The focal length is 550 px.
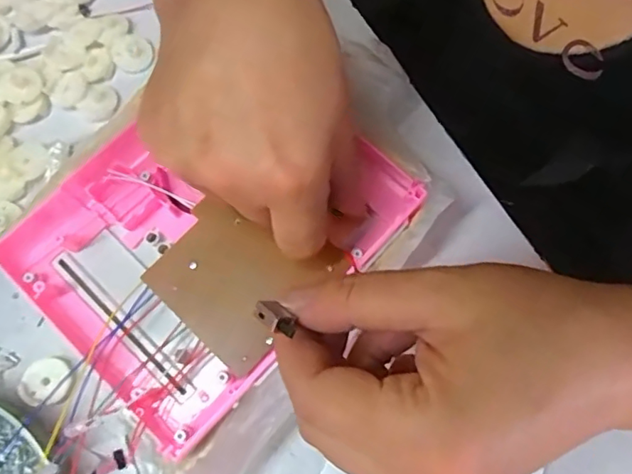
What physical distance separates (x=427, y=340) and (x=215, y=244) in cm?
12.7

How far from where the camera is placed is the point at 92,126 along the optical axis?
0.324m

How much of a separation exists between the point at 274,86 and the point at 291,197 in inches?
1.53

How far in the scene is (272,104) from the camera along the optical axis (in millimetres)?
189

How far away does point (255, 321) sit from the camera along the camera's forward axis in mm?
258

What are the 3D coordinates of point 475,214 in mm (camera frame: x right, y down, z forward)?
(89, -12, 302)

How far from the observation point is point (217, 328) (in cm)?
25.7

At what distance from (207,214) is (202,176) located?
0.245 feet

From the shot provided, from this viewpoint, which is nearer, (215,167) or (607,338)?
(607,338)

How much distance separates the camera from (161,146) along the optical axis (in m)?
0.205

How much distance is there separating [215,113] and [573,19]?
149 millimetres

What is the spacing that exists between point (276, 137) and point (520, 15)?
13.3cm

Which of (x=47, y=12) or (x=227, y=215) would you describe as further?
(x=47, y=12)

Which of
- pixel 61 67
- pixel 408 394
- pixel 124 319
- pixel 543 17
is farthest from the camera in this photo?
pixel 61 67

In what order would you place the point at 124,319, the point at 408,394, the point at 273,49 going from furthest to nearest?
the point at 124,319
the point at 273,49
the point at 408,394

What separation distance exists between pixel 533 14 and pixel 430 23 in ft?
0.470

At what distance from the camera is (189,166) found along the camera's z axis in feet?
0.647

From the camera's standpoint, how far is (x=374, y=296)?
18.4cm

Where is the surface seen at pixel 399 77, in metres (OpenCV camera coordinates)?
(0.045, -0.087, 0.293)

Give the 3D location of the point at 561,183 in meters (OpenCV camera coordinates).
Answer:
(0.153, -0.033, 0.333)

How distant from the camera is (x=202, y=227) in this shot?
0.268m

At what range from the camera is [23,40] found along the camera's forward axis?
0.346 metres

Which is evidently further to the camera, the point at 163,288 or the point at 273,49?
the point at 163,288
